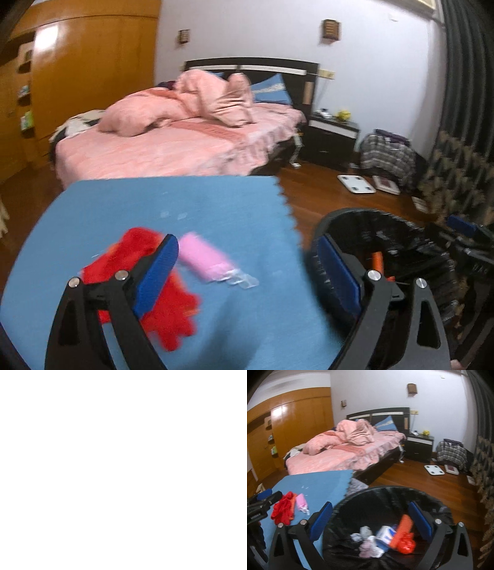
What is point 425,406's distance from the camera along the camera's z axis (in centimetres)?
125.6

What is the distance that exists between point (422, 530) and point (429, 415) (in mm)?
2068

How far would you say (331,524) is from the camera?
0.199m

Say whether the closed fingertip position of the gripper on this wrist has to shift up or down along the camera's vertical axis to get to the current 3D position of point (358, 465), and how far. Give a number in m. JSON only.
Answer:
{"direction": "up", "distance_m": 0.135}

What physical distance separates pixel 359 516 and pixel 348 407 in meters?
3.164

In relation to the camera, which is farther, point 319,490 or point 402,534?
point 319,490

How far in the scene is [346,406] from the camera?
241.9 cm

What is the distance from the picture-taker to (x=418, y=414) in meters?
1.438

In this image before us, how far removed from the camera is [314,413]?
233.2cm

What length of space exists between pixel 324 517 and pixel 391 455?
1.407 meters

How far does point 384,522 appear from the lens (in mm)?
326

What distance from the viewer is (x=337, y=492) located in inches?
13.54

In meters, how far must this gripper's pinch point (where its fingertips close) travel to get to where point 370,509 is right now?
0.218

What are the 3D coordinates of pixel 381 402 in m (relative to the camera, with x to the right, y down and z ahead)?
(0.259, -1.731, 1.760)

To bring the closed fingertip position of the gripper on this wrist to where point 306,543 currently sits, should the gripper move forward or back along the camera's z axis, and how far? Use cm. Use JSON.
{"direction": "back", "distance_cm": 8.8}

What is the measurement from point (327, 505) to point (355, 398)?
3.033 metres

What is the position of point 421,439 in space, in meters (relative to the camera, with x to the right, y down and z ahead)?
(0.866, -0.620, 1.376)

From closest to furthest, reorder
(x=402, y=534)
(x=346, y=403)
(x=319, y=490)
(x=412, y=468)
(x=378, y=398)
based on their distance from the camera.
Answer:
(x=402, y=534) < (x=319, y=490) < (x=412, y=468) < (x=378, y=398) < (x=346, y=403)

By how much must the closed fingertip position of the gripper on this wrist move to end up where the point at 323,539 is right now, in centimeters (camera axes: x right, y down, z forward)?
(-10.6, 10.6, 2.4)

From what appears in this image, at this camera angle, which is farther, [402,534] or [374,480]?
[374,480]

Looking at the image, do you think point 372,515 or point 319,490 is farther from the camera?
point 319,490

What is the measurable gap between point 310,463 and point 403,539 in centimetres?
91.8

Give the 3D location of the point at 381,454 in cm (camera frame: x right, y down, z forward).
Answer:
(13.5, -26.1, 121.1)

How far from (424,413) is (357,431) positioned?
1444 mm

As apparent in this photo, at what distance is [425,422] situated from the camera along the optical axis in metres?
1.459

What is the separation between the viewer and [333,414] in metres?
2.928

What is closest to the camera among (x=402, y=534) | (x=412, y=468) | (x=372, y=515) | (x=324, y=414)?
(x=402, y=534)
